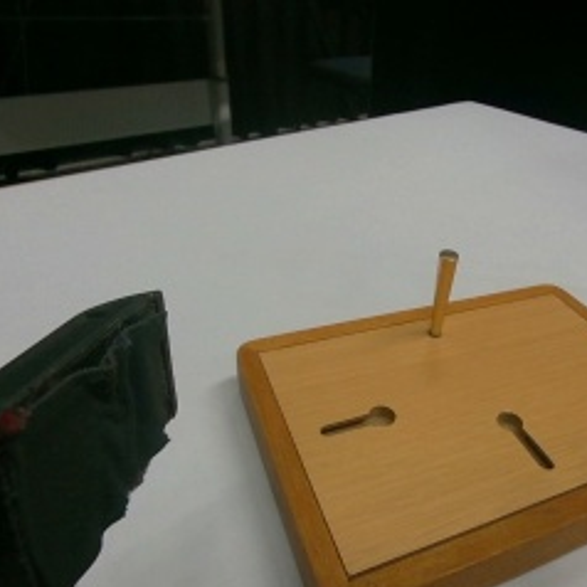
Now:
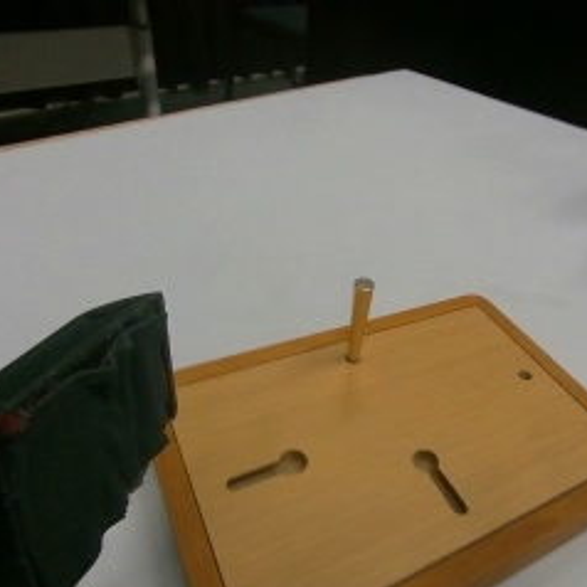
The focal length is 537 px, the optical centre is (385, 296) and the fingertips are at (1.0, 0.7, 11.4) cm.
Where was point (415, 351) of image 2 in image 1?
[495, 329]
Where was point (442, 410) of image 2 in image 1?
[524, 380]
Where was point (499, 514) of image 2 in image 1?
[586, 471]
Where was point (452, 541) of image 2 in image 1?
[540, 491]
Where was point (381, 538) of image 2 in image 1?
[469, 485]
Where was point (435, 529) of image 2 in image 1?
[522, 479]
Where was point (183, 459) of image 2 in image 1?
[280, 408]
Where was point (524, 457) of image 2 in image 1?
out of view
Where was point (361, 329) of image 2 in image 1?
[442, 309]
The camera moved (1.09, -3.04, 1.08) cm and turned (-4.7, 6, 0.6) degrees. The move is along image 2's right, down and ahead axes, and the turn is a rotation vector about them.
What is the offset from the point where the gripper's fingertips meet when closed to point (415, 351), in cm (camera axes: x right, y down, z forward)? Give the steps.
Match in image 1: (495, 329)
Lens distortion: small
Corrected for the turn = (495, 329) rotated by (4.7, -6, -0.6) degrees = (437, 284)
Parallax in y = 284 - 351 = -67 px
Pixels from centre = 284 - 296 = -12 px
Depth = (focal length × move down - pixels from centre × move ahead) / parallax = (537 × (-3.04) - (-12) × 1.08) / (-67) = (-1632.48 - (-12.96)) / (-67) = -1619.52 / (-67) = 24.2 cm
Right of the camera = (x - centre x) × depth / focal length = (415 - 385) × 24.2 / 537 = 1.4 cm
Down from the camera = (y - centre y) × depth / focal length = (351 - 296) × 24.2 / 537 = 2.5 cm
Offset = (right, down, depth) - fingertips = (1.4, 2.5, 24.2) - (1.0, 0.7, 11.4) = (0.4, 1.8, 12.8) cm
Between the fingers? no
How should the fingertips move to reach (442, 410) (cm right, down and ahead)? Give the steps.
Match in image 1: (524, 380)
Lens distortion: small
Corrected for the turn = (524, 380) rotated by (4.7, -6, -0.6) degrees = (465, 333)
Parallax in y = 333 - 410 = -77 px
Pixels from centre = 333 - 296 = 37 px
Depth = (focal length × move down - pixels from centre × move ahead) / parallax = (537 × (-3.04) - 37 × 1.08) / (-77) = (-1632.48 - 39.96) / (-77) = -1672.44 / (-77) = 21.7 cm
Right of the camera = (x - centre x) × depth / focal length = (442 - 385) × 21.7 / 537 = 2.3 cm
Down from the camera = (y - centre y) × depth / focal length = (410 - 296) × 21.7 / 537 = 4.6 cm
Offset = (right, down, depth) - fingertips = (2.3, 4.6, 21.7) - (1.0, 0.7, 11.4) = (1.3, 3.9, 10.3) cm
Between the fingers? no
